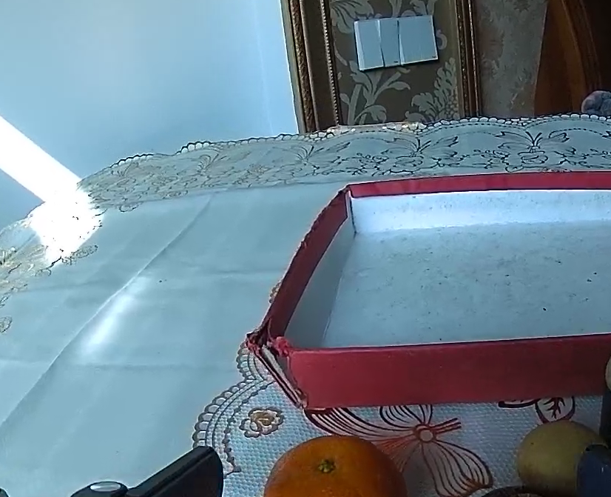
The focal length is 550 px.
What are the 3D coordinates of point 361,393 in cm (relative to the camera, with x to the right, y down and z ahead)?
(2.1, 5.5, 20.4)

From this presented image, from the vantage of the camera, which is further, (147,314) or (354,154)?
(354,154)

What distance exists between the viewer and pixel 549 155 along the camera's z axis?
0.488 meters

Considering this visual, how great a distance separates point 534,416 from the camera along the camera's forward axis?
19.0 cm

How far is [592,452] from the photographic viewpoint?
10.7 centimetres

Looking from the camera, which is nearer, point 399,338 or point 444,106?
point 399,338

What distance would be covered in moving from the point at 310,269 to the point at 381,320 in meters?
0.045

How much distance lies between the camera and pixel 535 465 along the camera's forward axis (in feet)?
0.491

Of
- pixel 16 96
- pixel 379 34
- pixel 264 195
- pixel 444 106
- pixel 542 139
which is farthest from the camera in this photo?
pixel 444 106

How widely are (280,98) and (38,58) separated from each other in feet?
1.332

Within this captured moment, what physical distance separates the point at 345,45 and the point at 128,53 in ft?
1.178

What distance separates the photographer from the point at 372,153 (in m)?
0.570

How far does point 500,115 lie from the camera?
119.3cm

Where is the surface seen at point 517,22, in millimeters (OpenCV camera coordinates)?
(462, -536, 1139)

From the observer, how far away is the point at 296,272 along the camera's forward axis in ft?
0.884

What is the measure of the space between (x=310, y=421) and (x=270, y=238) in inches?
7.81

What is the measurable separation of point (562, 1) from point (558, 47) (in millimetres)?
109

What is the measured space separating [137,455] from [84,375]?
0.080 metres

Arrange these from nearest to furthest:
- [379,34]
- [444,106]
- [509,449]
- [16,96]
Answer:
1. [509,449]
2. [16,96]
3. [379,34]
4. [444,106]

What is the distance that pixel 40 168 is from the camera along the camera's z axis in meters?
0.806

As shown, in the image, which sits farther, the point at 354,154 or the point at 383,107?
the point at 383,107

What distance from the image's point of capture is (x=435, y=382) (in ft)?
0.639

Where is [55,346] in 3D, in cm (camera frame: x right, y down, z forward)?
(-15.2, 5.3, 30.6)
